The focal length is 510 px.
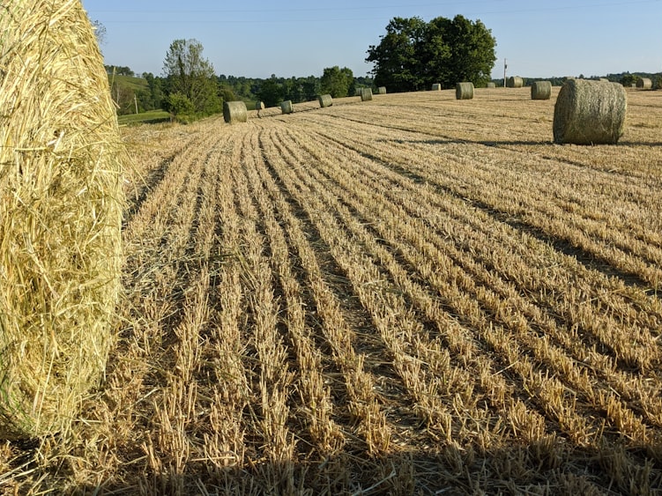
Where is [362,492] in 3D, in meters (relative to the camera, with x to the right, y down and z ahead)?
(0.14, 1.12, 2.35)

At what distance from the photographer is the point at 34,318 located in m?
2.51

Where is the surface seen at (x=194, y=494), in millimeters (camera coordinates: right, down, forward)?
(-627, 1131, 2336)

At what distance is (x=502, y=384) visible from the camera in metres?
3.04

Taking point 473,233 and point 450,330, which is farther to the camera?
point 473,233

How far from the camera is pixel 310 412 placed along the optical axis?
2866mm

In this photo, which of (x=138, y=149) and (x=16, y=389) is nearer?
(x=16, y=389)

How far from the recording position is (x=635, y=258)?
4.96 metres

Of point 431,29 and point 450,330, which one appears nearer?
point 450,330

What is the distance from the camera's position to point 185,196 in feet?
27.4

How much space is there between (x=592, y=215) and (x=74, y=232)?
586 centimetres

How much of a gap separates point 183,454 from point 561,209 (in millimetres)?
5849

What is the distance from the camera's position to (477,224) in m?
6.32

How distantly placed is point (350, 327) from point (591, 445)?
70.5 inches

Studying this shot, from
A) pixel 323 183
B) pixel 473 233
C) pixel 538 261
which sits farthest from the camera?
pixel 323 183

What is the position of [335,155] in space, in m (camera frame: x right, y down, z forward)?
(0.10, -2.21, 12.23)

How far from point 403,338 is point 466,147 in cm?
979

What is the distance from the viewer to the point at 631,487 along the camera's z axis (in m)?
2.27

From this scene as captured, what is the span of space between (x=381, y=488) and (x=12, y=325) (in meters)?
1.81

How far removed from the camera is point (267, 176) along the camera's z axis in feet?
32.8

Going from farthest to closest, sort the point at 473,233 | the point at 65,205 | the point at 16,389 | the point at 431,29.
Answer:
the point at 431,29 > the point at 473,233 > the point at 65,205 > the point at 16,389

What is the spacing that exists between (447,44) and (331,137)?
5535 centimetres

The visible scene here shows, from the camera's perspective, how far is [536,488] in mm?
2320
